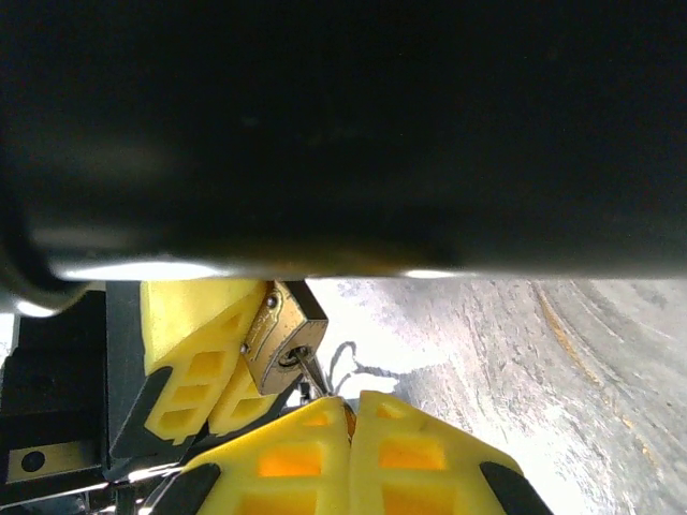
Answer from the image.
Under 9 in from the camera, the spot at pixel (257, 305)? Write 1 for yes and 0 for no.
1
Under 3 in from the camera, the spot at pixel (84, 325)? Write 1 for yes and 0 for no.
0
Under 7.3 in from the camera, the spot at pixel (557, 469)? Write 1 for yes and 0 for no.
1
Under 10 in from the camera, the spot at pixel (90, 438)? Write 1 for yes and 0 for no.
1
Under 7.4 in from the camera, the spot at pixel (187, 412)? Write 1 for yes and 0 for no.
1
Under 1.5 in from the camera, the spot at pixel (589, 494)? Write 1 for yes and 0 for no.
0
